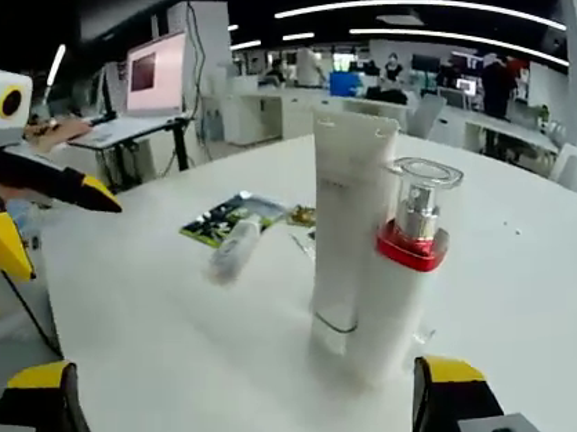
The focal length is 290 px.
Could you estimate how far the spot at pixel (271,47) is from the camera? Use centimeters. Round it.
About 487 cm.

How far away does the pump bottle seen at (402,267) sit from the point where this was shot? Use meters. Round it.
0.15 m from the camera.

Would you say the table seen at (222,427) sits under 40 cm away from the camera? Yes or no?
yes

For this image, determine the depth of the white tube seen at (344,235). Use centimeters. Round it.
18 cm, roughly.

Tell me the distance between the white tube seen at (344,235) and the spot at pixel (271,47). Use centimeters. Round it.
Somewhere around 568 cm.

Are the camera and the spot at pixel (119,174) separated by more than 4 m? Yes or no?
no

